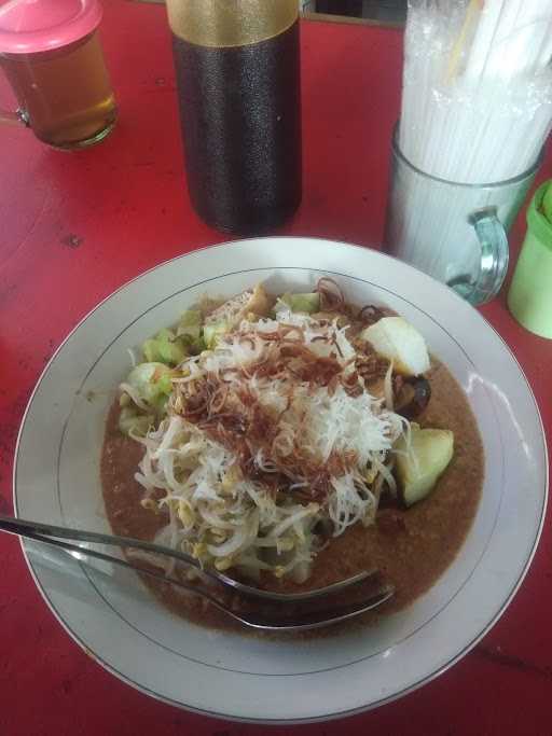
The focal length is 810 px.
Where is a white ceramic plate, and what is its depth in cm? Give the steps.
Position in the image: (260, 661)
Endpoints: (14, 493), (544, 497)
Size in the image = √((544 - 14)² + (497 - 493)²) = 530 px
Actual size ≈ 25.3 cm
Depth = focal length × actual size / size in the image = 810 × 25.3 / 530 = 38.7 cm
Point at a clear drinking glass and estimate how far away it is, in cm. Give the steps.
Position in the image: (453, 226)
Endpoints: (390, 192), (507, 254)
Size in the image = √((507 - 390)² + (254 - 192)²) = 132 px
Actual size ≈ 7.7 cm
Depth = focal length × actual size / size in the image = 810 × 7.7 / 132 = 47.2 cm
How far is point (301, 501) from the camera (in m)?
0.42
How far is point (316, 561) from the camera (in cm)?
40.8
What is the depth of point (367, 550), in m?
0.41
